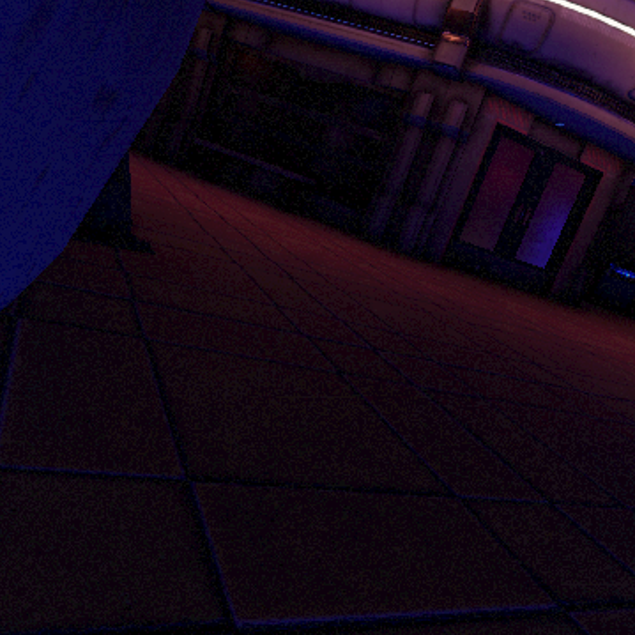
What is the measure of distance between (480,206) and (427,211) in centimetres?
124

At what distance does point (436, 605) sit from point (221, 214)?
556 cm

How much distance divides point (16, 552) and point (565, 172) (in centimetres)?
1141

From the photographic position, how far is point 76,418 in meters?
1.48

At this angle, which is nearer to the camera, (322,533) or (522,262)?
(322,533)

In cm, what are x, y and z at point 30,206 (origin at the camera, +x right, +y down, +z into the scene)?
(-61, -24, 118)

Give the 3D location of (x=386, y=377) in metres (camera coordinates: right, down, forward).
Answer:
(0.33, 0.29, 2.74)

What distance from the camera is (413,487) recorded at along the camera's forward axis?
1773 mm

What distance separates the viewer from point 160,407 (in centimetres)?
169

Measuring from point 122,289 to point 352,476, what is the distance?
59.0 inches

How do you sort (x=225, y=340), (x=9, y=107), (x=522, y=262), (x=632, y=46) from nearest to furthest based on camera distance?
(x=9, y=107) < (x=225, y=340) < (x=632, y=46) < (x=522, y=262)

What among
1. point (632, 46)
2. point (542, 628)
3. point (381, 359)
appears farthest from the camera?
point (632, 46)

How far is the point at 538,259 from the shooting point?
36.7 ft

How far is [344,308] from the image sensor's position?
12.7ft

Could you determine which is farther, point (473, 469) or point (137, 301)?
point (137, 301)

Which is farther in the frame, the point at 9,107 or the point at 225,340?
the point at 225,340

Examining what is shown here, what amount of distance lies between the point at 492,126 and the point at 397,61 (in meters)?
1.95

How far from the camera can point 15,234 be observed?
120cm

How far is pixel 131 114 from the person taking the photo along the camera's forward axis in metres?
1.54

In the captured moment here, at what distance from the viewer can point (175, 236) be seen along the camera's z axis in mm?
4270

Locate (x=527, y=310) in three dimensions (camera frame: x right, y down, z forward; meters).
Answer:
(2.90, -0.10, 7.85)

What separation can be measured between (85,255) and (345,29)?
25.9 ft

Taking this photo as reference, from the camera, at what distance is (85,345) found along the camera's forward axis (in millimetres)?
1913
